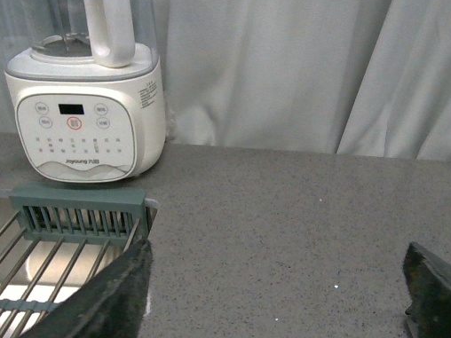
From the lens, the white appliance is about 0.443 meters away.
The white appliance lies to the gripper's left.
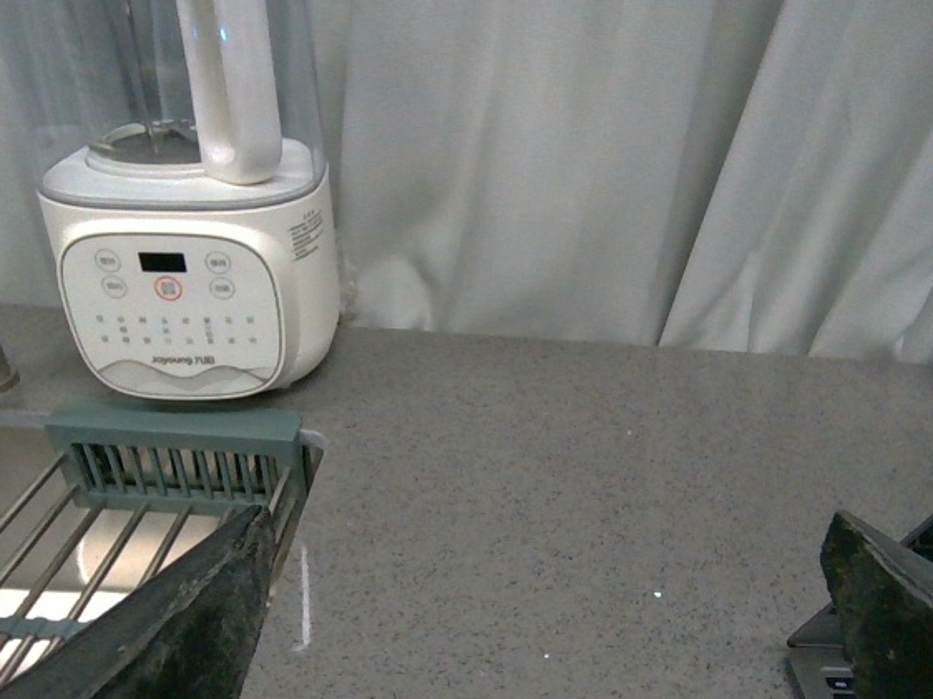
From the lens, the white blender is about 0.456 meters away.
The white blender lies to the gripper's left.
